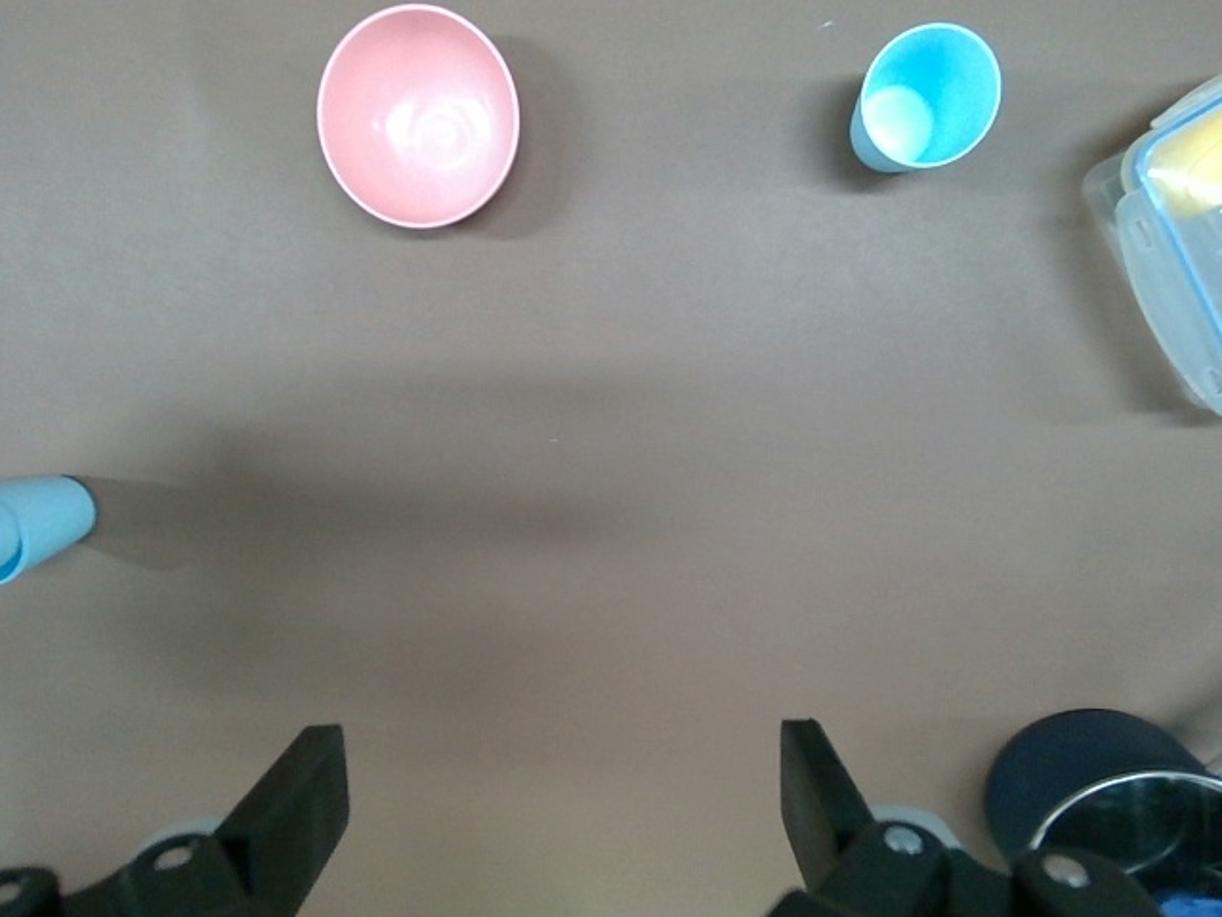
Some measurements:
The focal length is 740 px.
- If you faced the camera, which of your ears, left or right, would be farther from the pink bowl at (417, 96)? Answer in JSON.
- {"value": "left"}
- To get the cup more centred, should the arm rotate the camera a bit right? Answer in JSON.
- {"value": "yes"}
